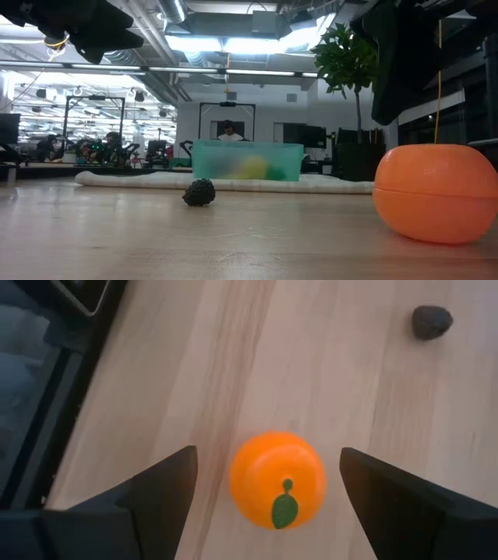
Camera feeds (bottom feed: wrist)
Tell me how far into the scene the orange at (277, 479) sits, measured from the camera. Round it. I'd estimate 5 inches.
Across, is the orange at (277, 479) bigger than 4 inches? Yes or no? no
